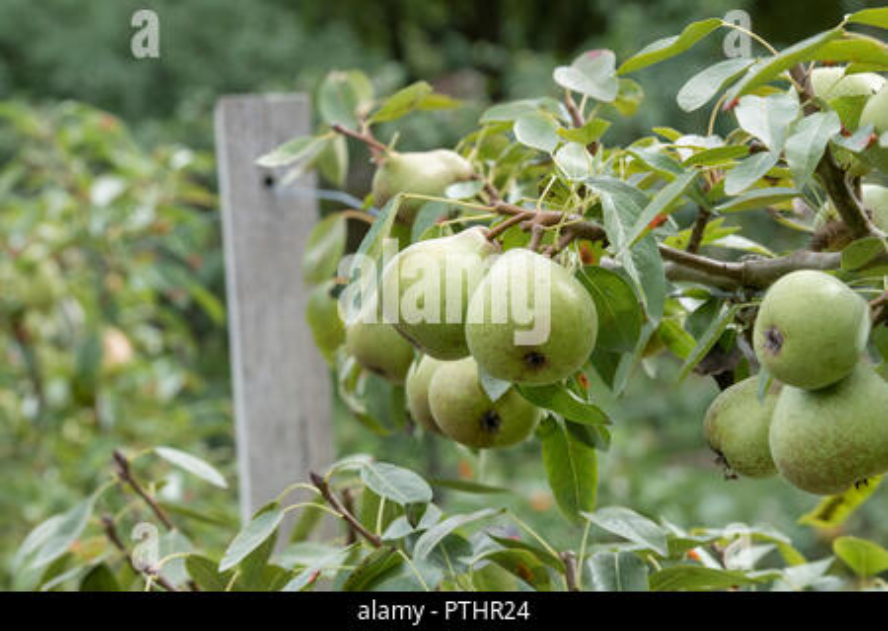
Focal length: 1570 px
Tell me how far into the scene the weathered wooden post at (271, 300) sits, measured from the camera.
Maybe 1.386 meters.
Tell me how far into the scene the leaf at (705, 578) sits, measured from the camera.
Maybe 0.851 meters.
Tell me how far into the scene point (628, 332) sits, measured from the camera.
Maybe 0.786 meters.
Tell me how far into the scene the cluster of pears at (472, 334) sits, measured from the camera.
Maybe 0.730 meters.
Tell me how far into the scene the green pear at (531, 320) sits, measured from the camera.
Maybe 0.718 meters.
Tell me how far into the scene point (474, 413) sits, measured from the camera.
Maybe 0.834 meters.
